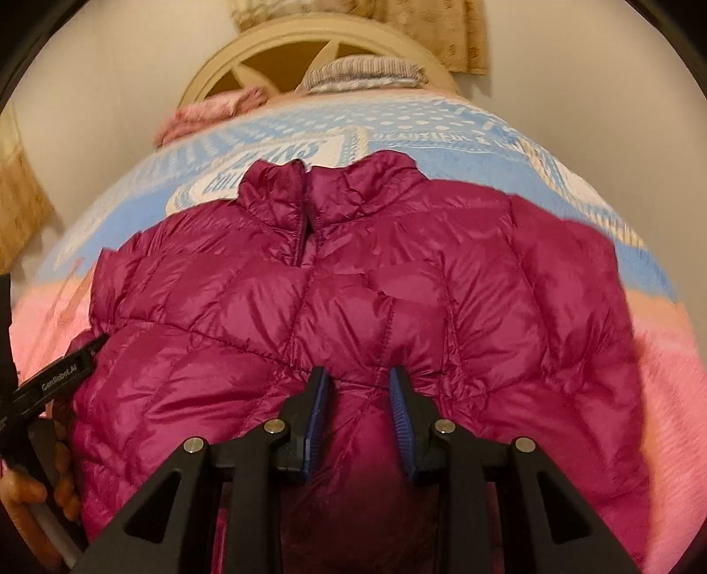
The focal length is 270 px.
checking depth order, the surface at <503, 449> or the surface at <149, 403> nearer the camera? the surface at <503, 449>
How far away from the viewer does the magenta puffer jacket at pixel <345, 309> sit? roughly 125 millimeters
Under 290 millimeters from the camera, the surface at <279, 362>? yes
